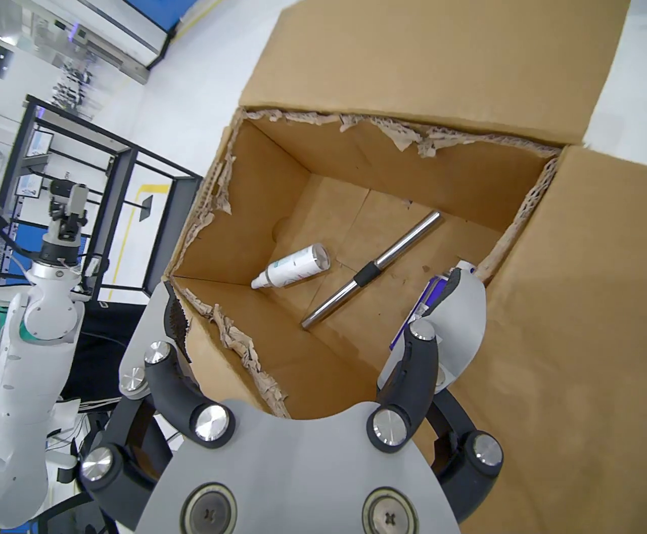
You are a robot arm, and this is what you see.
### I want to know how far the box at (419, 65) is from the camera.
15.6 cm

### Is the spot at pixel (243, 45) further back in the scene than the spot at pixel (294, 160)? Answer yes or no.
yes

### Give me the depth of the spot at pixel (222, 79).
216.5 cm

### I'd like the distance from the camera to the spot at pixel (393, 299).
29.7 cm

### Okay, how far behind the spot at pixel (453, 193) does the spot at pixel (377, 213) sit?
10.8 cm

